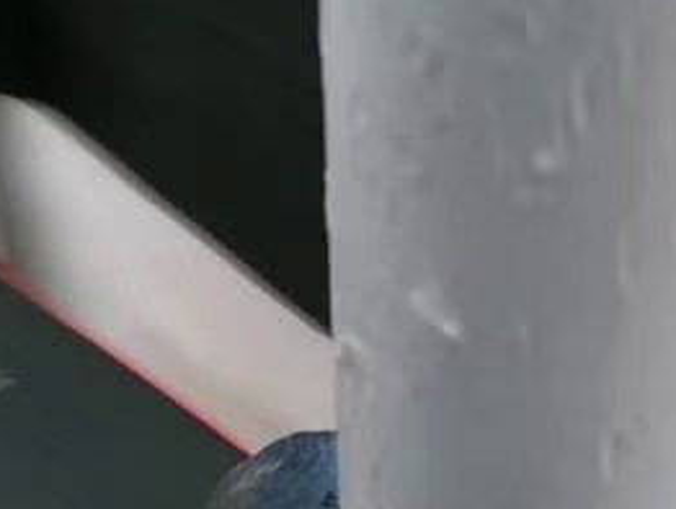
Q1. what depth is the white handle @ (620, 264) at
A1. Estimated at 5.5 cm.

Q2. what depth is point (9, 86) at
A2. Estimated at 95.0 cm.

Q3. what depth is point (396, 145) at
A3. Estimated at 5.7 cm.

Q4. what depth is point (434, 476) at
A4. Estimated at 5.7 cm.

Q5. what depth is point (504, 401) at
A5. Estimated at 5.7 cm.

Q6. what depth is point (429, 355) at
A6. Estimated at 5.9 cm.

